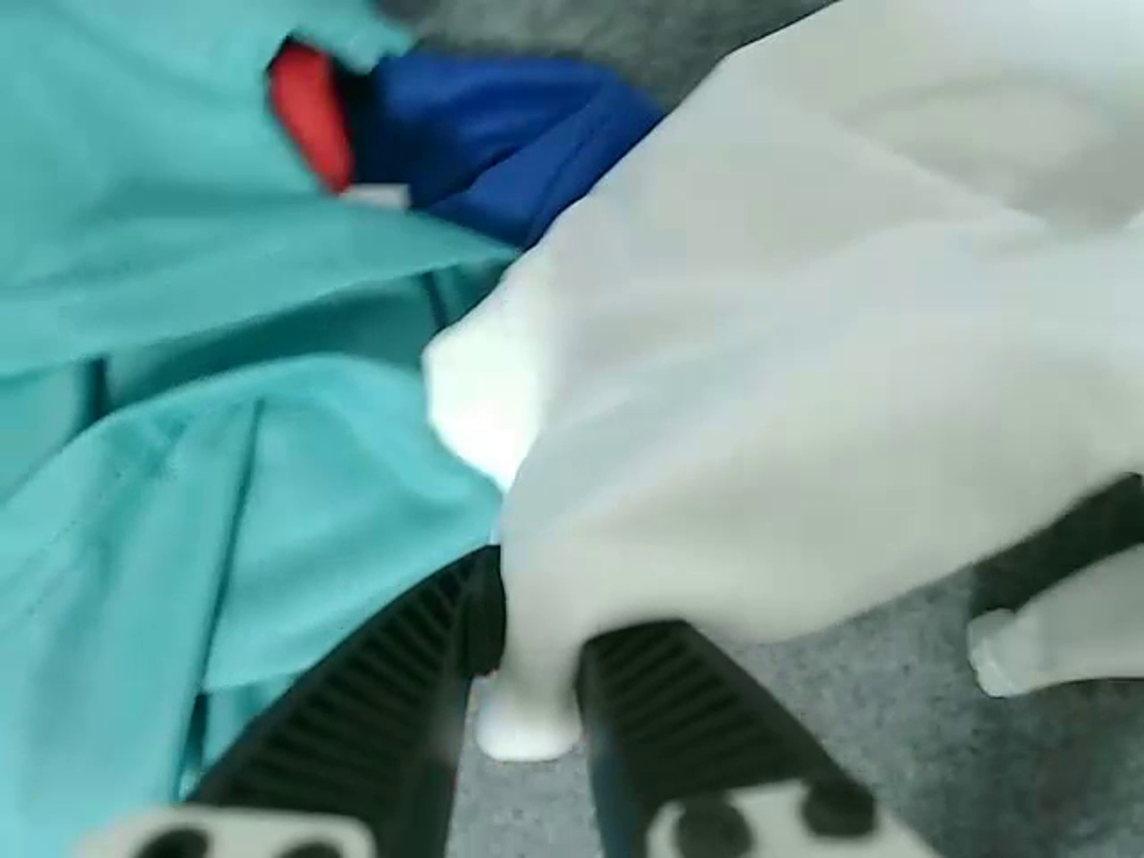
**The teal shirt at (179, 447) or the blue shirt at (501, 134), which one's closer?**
the teal shirt

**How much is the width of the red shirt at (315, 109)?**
0.5 inches

